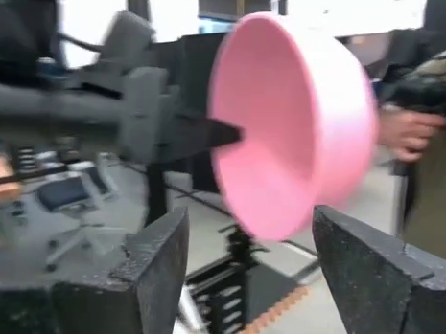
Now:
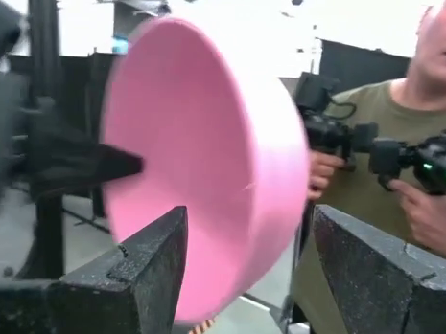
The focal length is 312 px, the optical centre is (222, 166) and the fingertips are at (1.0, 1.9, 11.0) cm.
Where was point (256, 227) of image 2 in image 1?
[319, 188]
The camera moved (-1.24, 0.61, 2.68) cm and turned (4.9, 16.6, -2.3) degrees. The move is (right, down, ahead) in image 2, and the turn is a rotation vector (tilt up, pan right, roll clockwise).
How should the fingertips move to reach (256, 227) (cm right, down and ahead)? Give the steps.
Match in image 1: (319, 188)
Lens distortion: small
Without the rotation = (319, 188) rotated by (-4.9, -16.6, 2.3) degrees = (225, 216)
Disparity in x = 225 - 256 = -31 px
Pixels from centre = 225 - 222 = 3 px
Depth = (focal length × move right - pixels from centre × move ahead) / disparity = (312 × (-1.24) - 3 × 2.68) / (-31) = (-386.88 - 8.04) / (-31) = -394.92 / (-31) = 12.7 cm
Right of the camera = (x - centre x) × depth / focal length = (256 - 222) × 12.7 / 312 = 1.4 cm
Down from the camera = (y - centre y) × depth / focal length = (227 - 166) × 12.7 / 312 = 2.5 cm
From the fingertips = (right, down, depth) - fingertips = (1.4, 2.5, 12.7) - (1.0, 1.9, 11.0) = (0.4, 0.6, 1.7) cm
Between the fingers? maybe
